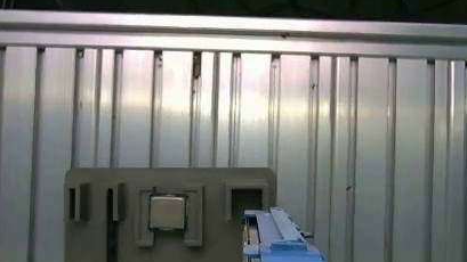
The square silver processor chip sits four hundred thirty-four millimetres from the camera.
To grasp the square silver processor chip, the gripper must open about thirty-four millimetres.
